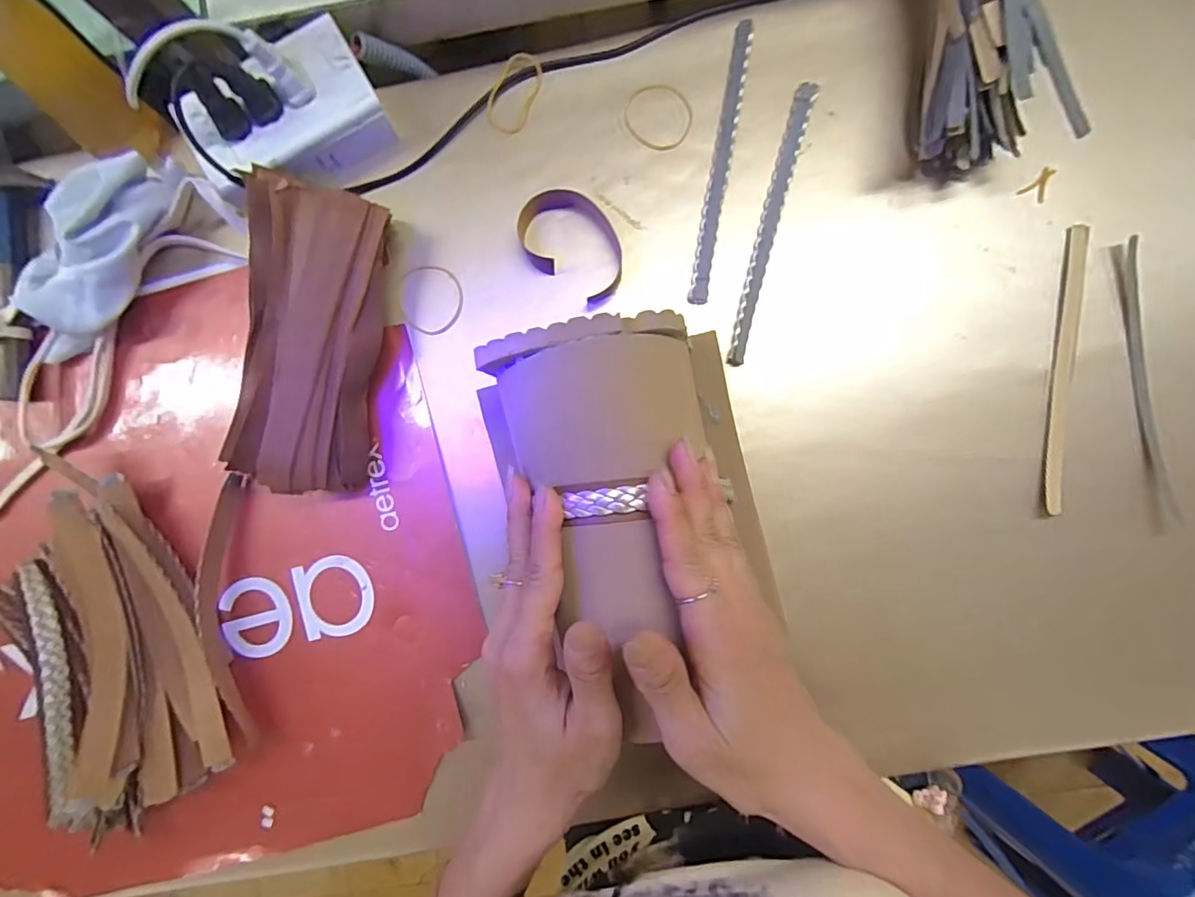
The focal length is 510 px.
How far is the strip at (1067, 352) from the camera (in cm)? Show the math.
Edges: (1078, 224), (1047, 517)
Physical span ≈ 19.3 cm
Apparent span = sqrt((1078 - 1047)^2 + (517 - 224)^2) = 295 px
Depth = focal length * physical span / apparent span = 510 * 19.3 / 295 = 33.4 cm
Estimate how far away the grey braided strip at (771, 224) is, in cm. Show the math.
Edges: (808, 82), (731, 364)
Physical span ≈ 19.7 cm
Apparent span = sqrt((808 - 731)^2 + (364 - 82)^2) = 292 px
Depth = focal length * physical span / apparent span = 510 * 19.7 / 292 = 34.4 cm
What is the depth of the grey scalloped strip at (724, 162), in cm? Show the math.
Edges: (746, 19), (695, 304)
Physical span ≈ 19.8 cm
Apparent span = sqrt((746 - 695)^2 + (304 - 19)^2) = 290 px
Depth = focal length * physical span / apparent span = 510 * 19.8 / 290 = 34.8 cm
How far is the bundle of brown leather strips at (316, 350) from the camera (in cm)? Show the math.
Edges: (322, 187), (293, 494)
Physical span ≈ 20.0 cm
Apparent span = sqrt((322 - 293)^2 + (494 - 187)^2) = 308 px
Depth = focal length * physical span / apparent span = 510 * 20.0 / 308 = 33.1 cm
